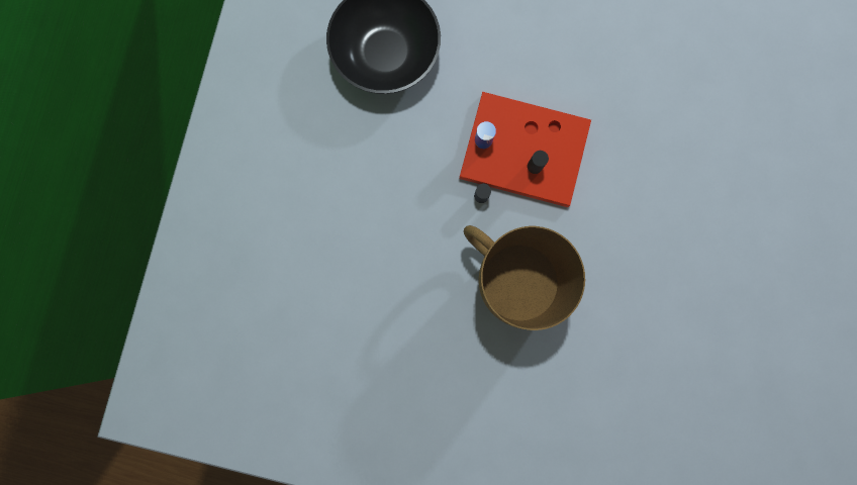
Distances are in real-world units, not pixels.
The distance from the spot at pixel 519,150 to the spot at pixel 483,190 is 2.6 inches.
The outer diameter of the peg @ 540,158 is 0.7 inches.
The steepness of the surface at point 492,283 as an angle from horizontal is 0 deg.
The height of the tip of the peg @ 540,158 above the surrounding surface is 1.4 inches.
